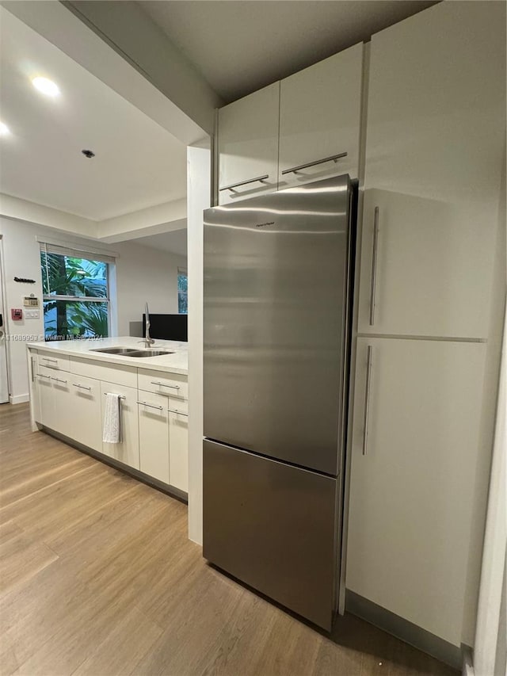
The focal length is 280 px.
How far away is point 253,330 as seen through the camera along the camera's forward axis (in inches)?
47.4

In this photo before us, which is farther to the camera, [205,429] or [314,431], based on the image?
[205,429]

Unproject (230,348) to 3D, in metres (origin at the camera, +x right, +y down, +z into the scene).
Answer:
(-0.11, 0.05, 1.28)

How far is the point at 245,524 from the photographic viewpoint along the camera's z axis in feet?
4.21

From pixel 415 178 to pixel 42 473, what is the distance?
10.1 feet

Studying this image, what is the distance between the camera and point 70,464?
2389 millimetres

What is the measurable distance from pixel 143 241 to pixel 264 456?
4898mm

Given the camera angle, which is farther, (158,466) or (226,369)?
(158,466)

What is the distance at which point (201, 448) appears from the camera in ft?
4.94

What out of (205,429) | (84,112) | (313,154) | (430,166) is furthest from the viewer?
(84,112)

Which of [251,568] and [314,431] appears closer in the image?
[314,431]

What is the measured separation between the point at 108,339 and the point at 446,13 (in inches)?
142

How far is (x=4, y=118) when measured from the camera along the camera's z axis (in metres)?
1.83

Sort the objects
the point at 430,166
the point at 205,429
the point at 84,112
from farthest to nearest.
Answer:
the point at 84,112 → the point at 205,429 → the point at 430,166

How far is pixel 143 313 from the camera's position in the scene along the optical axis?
219 inches

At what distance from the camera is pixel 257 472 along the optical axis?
1.23 m

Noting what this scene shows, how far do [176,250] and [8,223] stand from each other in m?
2.71

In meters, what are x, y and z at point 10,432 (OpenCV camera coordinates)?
(-2.57, 1.00, 2.95)

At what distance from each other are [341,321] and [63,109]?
7.06ft

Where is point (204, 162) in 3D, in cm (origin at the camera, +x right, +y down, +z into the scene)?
(-25, -88, 140)

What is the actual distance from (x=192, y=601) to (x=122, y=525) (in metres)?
0.69

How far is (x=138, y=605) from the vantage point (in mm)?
1239

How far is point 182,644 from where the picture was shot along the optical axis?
1.09 metres
